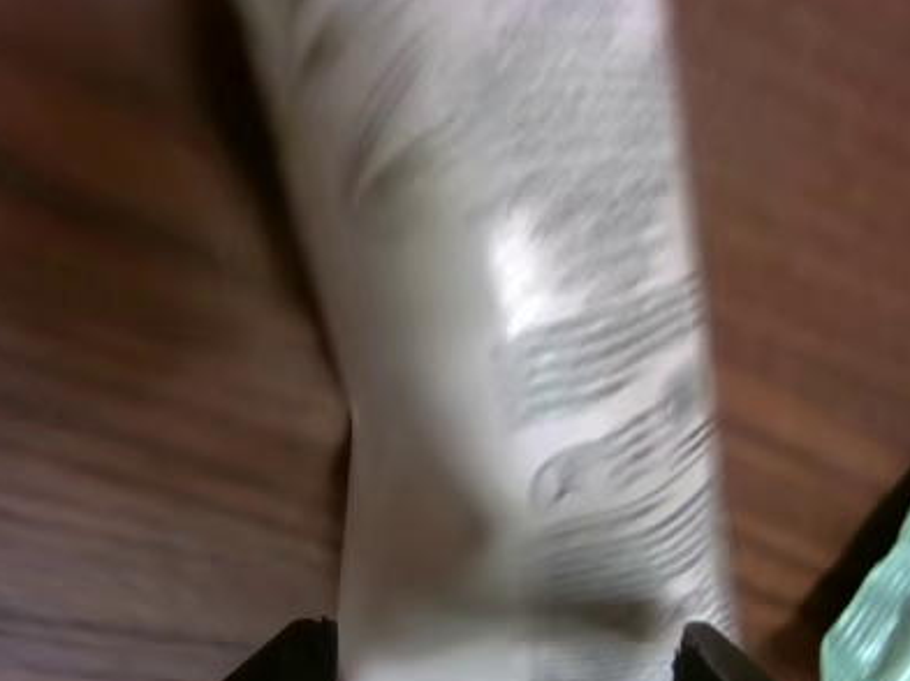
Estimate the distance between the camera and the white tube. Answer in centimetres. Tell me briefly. Roughly 11.8 cm.
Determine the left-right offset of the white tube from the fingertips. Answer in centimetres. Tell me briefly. Estimate: 0.6 cm to the right.
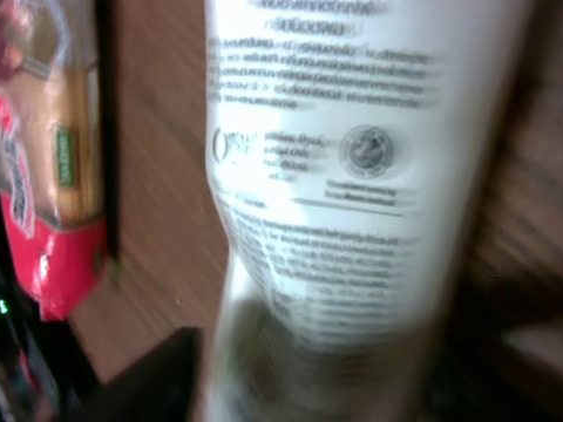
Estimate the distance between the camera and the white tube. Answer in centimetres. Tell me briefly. Roughly 6.1 cm.
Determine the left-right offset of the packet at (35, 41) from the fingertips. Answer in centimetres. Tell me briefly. Estimate: 11.6 cm to the left.
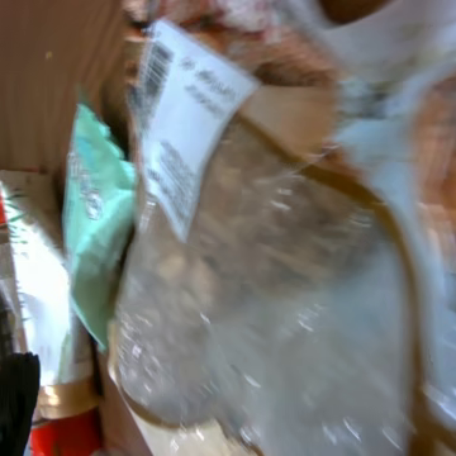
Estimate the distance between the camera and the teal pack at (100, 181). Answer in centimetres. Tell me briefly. Roughly 19.5 cm.
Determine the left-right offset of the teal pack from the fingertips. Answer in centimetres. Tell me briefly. Estimate: 4.6 cm to the left.
